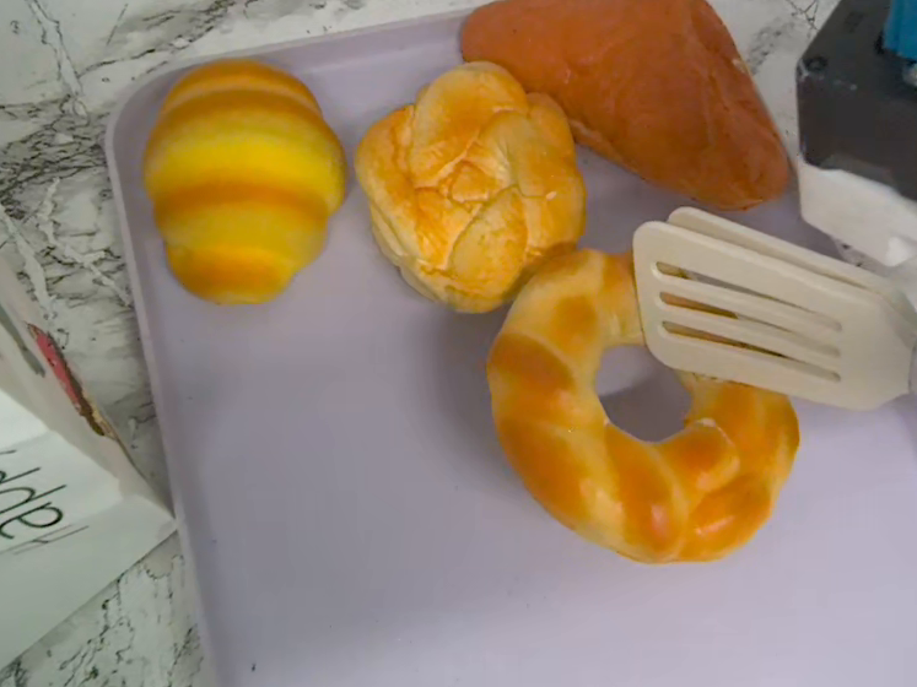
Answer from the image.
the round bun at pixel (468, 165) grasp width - 3.2 inches.
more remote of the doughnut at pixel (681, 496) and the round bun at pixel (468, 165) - The round bun.
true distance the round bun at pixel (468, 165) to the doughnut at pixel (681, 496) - 5.1 inches.
